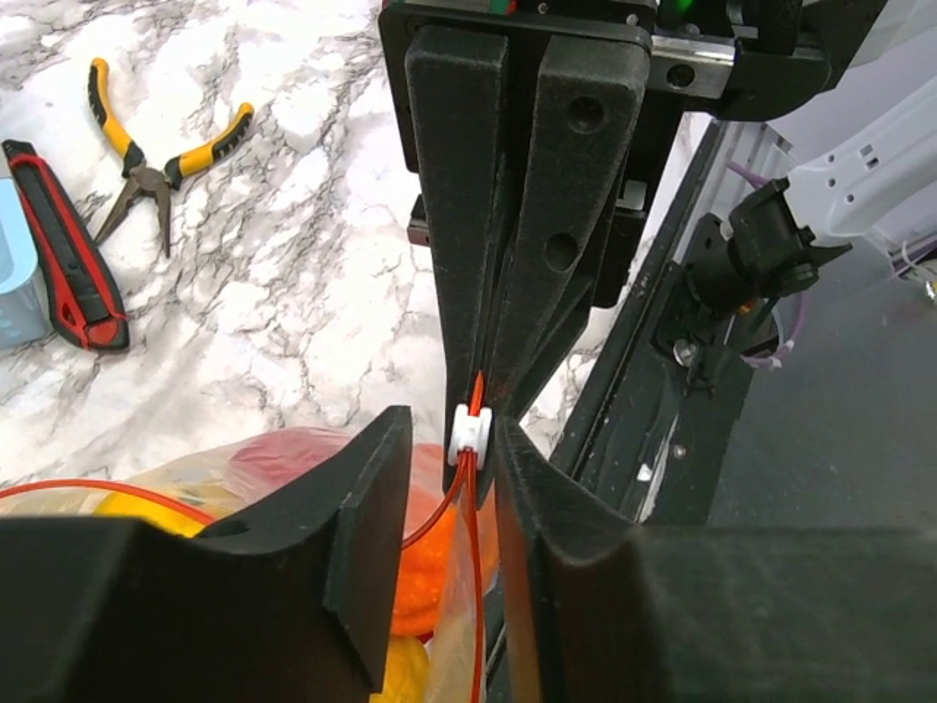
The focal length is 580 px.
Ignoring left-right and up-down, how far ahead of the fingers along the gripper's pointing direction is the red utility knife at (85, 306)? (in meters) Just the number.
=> 0.169
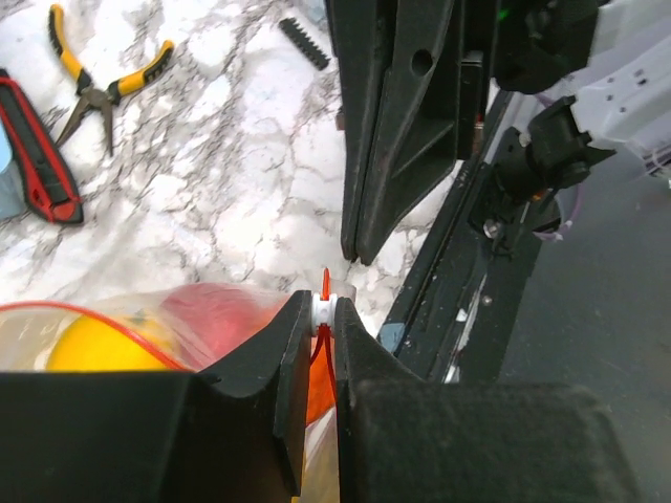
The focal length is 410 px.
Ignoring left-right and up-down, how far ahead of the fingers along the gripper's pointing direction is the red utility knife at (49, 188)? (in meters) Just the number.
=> 0.182
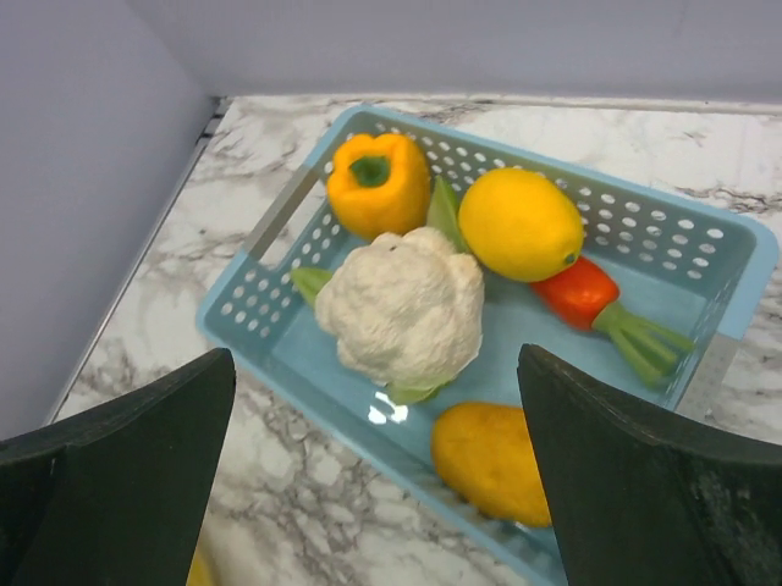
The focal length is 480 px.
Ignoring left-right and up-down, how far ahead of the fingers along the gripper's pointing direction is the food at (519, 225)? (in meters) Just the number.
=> 0.125
